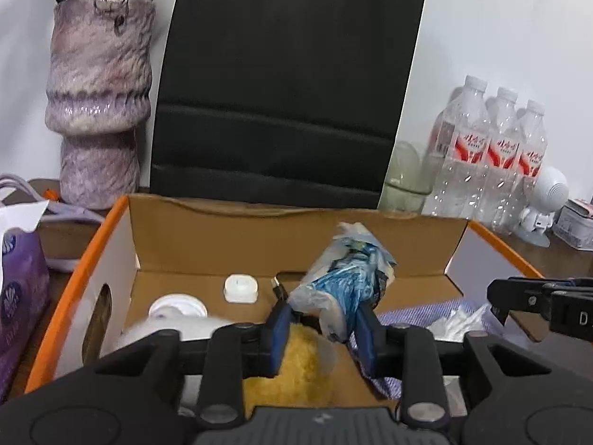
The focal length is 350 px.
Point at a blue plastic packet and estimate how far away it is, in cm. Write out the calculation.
Position in the image: (353, 271)
Opposite edges: (316, 260), (377, 304)
Span in pixels = √((377 − 316)² + (304 − 260)²) = 75 px
True span ≈ 3.5 cm
Depth = focal length × true span ÷ span in pixels = 350 × 3.5 ÷ 75 = 16.3 cm
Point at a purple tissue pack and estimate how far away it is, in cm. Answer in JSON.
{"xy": [24, 284], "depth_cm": 16.6}
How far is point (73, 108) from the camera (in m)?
0.284
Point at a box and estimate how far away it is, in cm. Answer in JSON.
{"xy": [153, 248], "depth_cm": 27.1}
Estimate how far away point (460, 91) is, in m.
0.474
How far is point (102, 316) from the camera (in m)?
0.176
